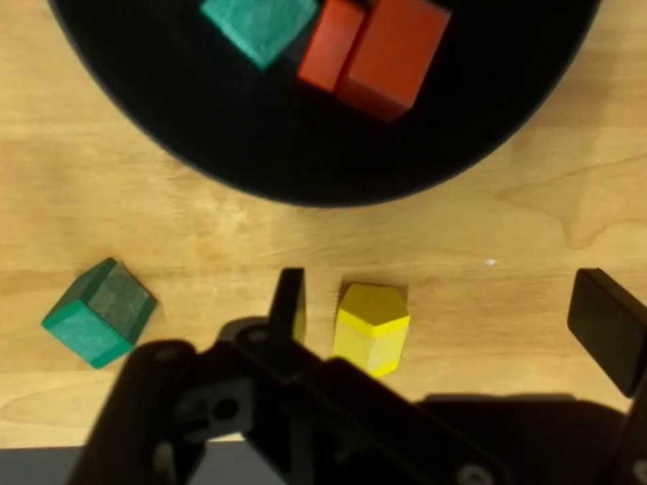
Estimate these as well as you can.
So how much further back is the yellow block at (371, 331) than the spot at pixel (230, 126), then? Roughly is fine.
5 cm
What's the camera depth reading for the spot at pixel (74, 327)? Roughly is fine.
25 cm
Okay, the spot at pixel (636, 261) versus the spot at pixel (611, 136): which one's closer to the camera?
The spot at pixel (611, 136)
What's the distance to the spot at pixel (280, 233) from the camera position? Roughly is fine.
27 cm
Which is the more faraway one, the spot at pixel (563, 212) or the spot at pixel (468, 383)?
The spot at pixel (468, 383)
